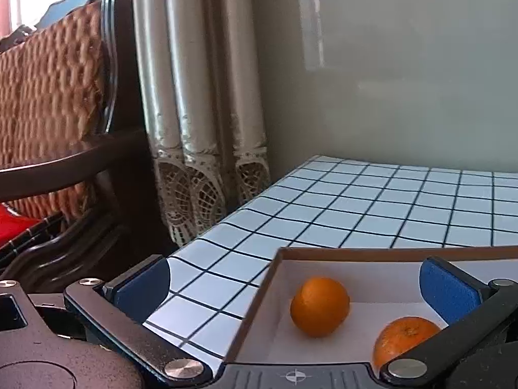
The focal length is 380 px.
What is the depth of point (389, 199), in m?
0.459
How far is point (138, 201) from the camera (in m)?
0.679
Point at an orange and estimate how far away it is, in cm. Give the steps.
Location: (320, 306)
Endpoints: (301, 330), (339, 282)
Span in pixels = √((339 - 301)² + (330 - 282)²) = 61 px
Physical span ≈ 4.1 cm
Depth = focal length · physical span / span in pixels = 380 · 4.1 / 61 = 25.5 cm
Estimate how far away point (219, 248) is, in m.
0.371
